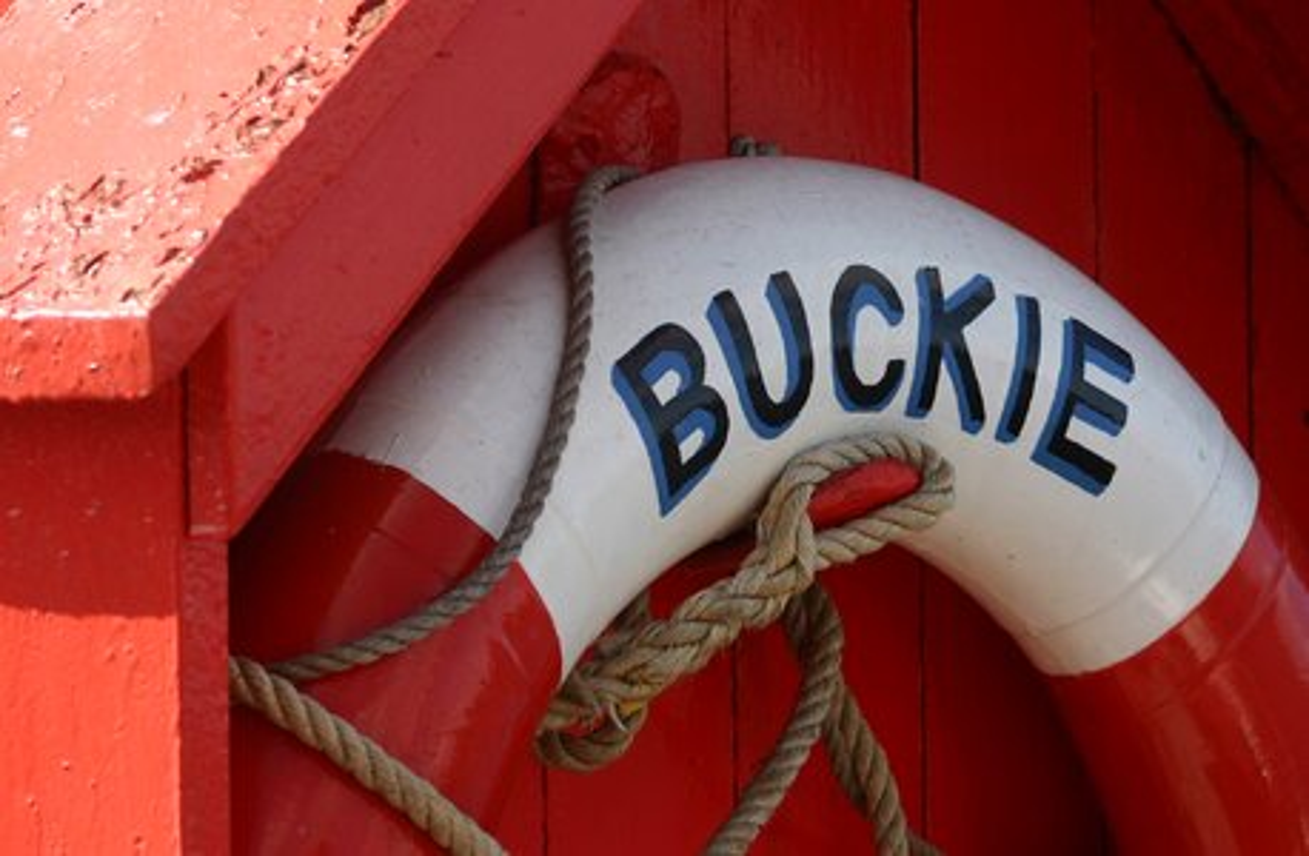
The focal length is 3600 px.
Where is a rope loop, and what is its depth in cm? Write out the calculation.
Location: (742, 592)
Opposite edges: (540, 749), (928, 446)
Apparent span = √((928 - 540)² + (749 - 446)²) = 492 px
Actual span ≈ 25.0 cm
Depth = focal length · actual span / apparent span = 3600 · 25.0 / 492 = 182.9 cm
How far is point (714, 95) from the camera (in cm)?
209.6
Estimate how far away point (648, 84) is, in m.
2.024
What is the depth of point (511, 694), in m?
1.721
